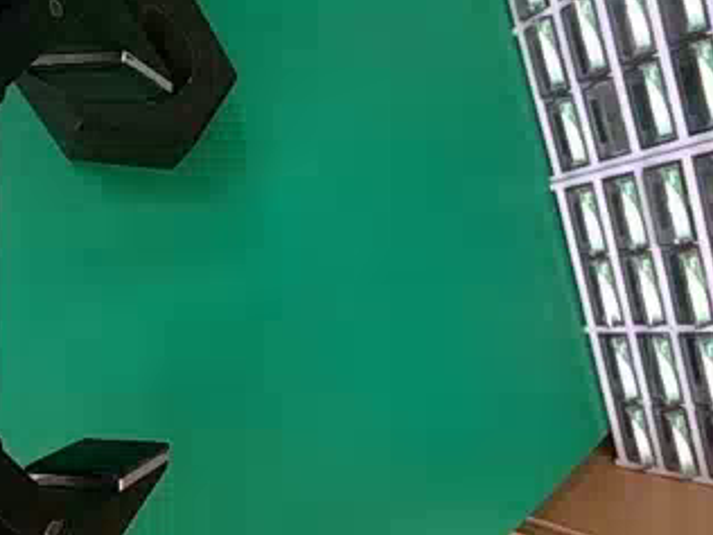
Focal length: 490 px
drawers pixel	693,290
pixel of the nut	136,141
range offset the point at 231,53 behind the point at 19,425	3.2 inches
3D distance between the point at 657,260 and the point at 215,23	16.4 inches
